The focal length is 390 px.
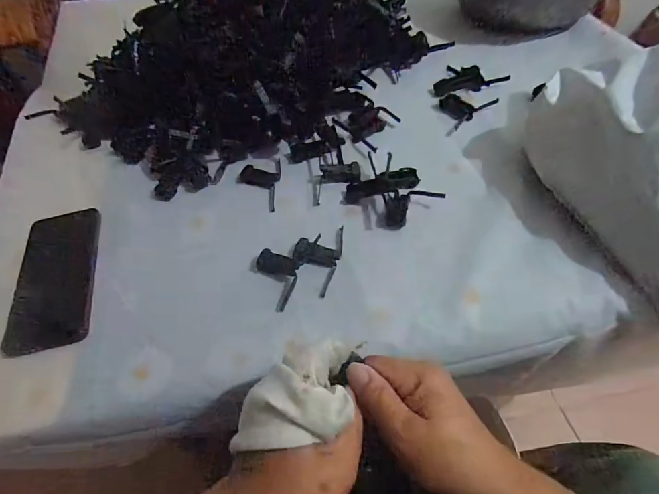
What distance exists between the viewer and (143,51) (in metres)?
0.489

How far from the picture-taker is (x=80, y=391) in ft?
1.026

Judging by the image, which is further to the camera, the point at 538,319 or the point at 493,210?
the point at 493,210

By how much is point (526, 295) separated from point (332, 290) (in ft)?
0.574

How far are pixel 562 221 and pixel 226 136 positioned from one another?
1.256 ft

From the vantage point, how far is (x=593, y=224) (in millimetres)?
394

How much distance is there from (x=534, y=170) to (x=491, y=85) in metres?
0.175

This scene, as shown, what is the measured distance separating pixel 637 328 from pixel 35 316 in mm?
565

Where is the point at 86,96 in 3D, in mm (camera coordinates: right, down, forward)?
(-343, -213, 519)

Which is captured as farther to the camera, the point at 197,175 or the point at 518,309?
the point at 197,175

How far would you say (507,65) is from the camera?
0.586 metres

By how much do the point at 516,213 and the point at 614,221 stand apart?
0.079m

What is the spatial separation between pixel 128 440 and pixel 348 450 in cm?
18.4

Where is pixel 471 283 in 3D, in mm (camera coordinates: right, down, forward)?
(131, 34, 388)

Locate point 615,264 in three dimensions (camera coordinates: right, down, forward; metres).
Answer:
(0.253, 0.015, 0.383)

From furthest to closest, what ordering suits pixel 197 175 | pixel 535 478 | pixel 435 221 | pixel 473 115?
1. pixel 473 115
2. pixel 197 175
3. pixel 435 221
4. pixel 535 478

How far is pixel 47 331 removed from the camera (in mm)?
341

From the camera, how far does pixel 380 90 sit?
0.560m

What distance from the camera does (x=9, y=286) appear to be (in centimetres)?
36.7

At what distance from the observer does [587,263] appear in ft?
1.285

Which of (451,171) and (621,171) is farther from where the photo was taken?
(451,171)

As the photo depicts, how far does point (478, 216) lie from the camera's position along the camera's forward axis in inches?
16.88

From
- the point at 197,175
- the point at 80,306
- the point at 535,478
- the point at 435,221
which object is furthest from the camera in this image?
the point at 197,175
